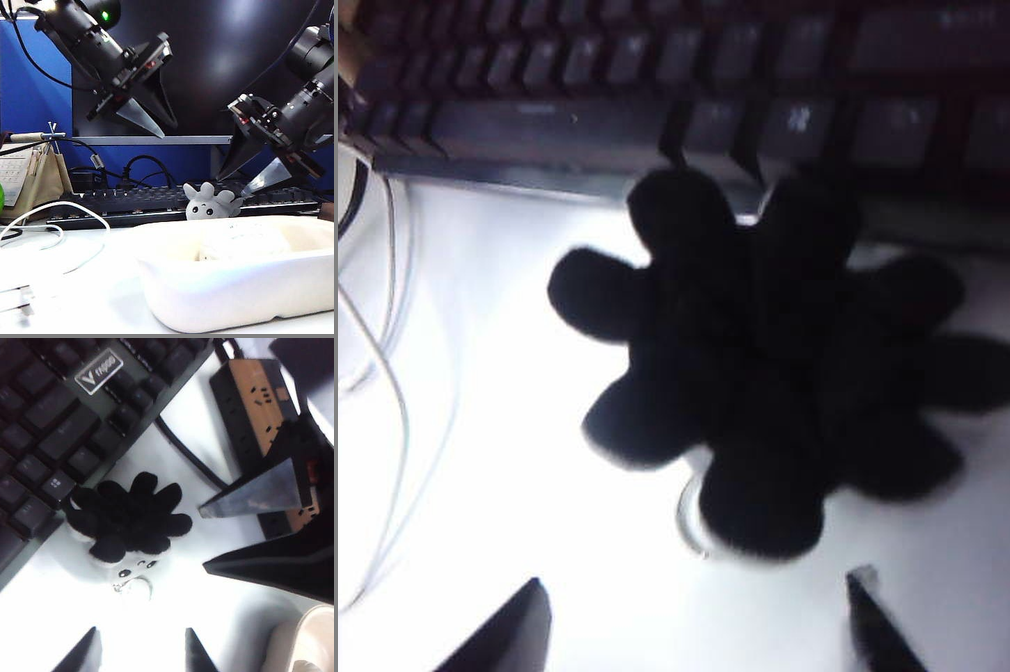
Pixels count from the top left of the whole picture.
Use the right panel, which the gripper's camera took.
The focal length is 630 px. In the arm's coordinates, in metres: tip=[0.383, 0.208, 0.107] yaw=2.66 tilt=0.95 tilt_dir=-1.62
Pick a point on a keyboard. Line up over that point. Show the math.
Keyboard: pixel (760, 97)
Going straight down, the gripper lands at: (867, 560)
Gap right in the image ≈ -0.007 m
Gap up in the image ≈ 0.105 m
Image right, in the arm's axes = (cos(yaw), sin(yaw)) = (cos(2.66), sin(2.66)) = (-0.886, 0.463)
Image up, in the arm's axes = (-sin(yaw), cos(yaw)) = (-0.463, -0.886)
Move = gap right · image right + gap up · image up = -0.007 · (-0.886, 0.463) + 0.105 · (-0.463, -0.886) = (-0.042, -0.096) m
Target = tip + move = (0.383, 0.208) + (-0.042, -0.096) = (0.341, 0.112) m
Length of the move = √((-0.042)² + (-0.096)²) = 0.105 m
Lined up to begin with (within 0.02 m)? 0.105 ≥ 0.02, so no
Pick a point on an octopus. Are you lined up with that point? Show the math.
Octopus: pixel (774, 364)
Going straight down, the gripper lands at: (867, 560)
Gap right in the image ≈ -0.001 m
Gap up in the image ≈ 0.039 m
Image right, in the arm's axes = (cos(yaw), sin(yaw)) = (cos(2.66), sin(2.66)) = (-0.886, 0.463)
Image up, in the arm's axes = (-sin(yaw), cos(yaw)) = (-0.463, -0.886)
Move = gap right · image right + gap up · image up = -0.001 · (-0.886, 0.463) + 0.039 · (-0.463, -0.886) = (-0.017, -0.035) m
Target = tip + move = (0.383, 0.208) + (-0.017, -0.035) = (0.366, 0.173) m
Length of the move = √((-0.017)² + (-0.035)²) = 0.039 m
Lined up (within 0.02 m)? 0.039 ≥ 0.02, so no
